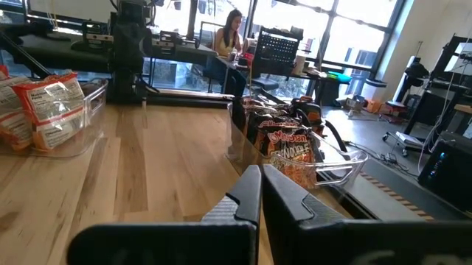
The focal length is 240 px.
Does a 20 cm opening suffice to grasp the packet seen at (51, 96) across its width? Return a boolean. True
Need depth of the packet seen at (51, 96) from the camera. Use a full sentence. The camera is separated from the packet seen at (51, 96) by 39.9 cm.
